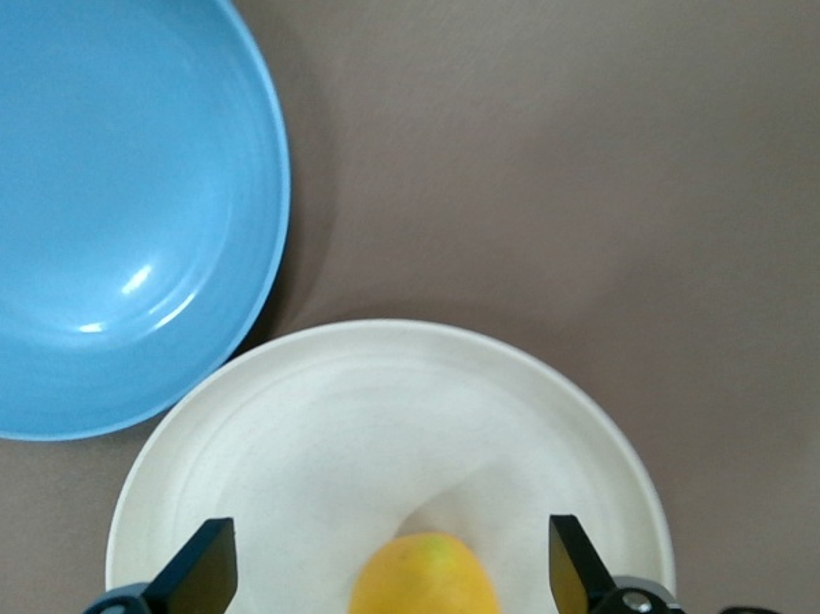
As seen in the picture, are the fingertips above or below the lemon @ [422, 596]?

above

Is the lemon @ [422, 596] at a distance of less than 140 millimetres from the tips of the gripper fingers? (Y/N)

Y

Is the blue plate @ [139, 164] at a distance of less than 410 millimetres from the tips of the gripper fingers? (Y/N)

Y

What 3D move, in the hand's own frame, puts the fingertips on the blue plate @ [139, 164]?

left by 104 millimetres, up by 121 millimetres and forward by 63 millimetres

